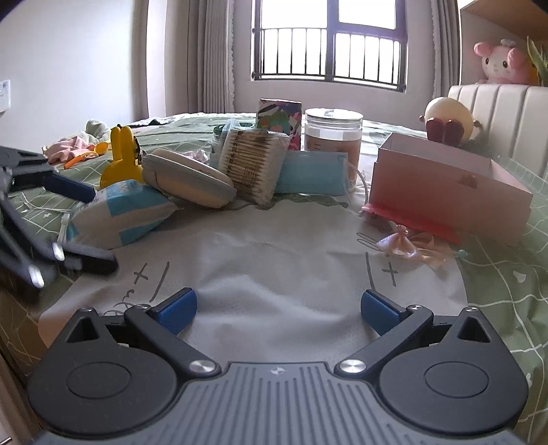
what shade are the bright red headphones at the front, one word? Black
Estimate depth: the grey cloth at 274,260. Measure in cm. 19 cm.
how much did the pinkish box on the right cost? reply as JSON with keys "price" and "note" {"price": null, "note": "can't tell the price from the photo"}
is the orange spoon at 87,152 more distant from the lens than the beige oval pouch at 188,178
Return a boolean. True
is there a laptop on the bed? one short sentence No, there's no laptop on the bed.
